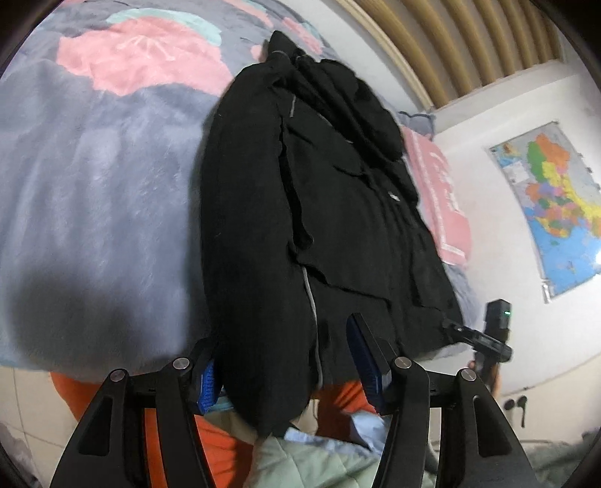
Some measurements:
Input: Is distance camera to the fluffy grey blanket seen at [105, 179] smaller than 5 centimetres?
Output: No.
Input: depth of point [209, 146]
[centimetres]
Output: 12.2
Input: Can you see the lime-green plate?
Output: No.
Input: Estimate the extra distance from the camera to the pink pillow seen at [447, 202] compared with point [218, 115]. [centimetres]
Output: 62.9
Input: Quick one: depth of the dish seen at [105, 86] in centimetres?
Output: Not in frame.
